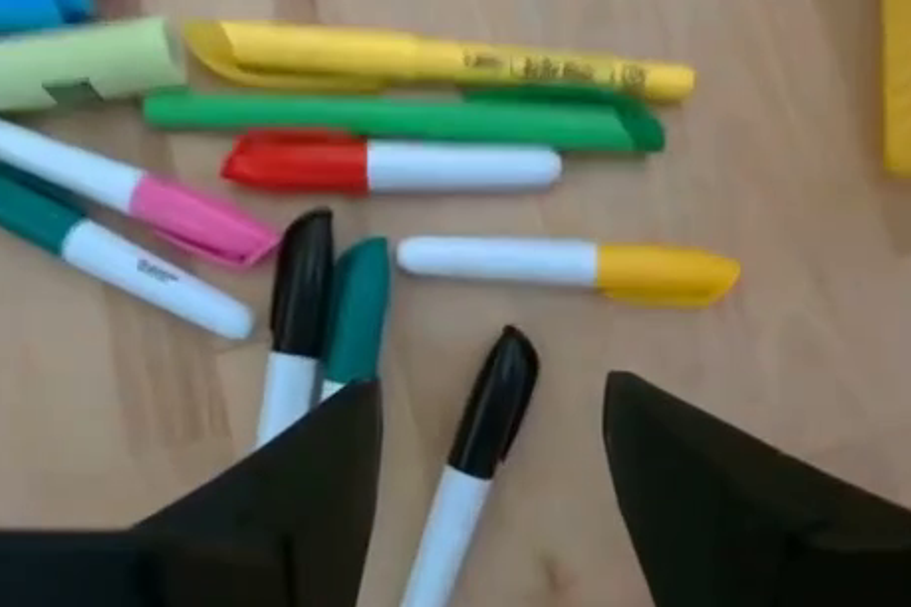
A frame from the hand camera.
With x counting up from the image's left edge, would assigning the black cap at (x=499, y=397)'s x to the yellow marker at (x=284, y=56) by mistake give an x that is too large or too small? too large
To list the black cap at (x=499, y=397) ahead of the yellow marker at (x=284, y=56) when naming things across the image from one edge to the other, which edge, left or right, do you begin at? right
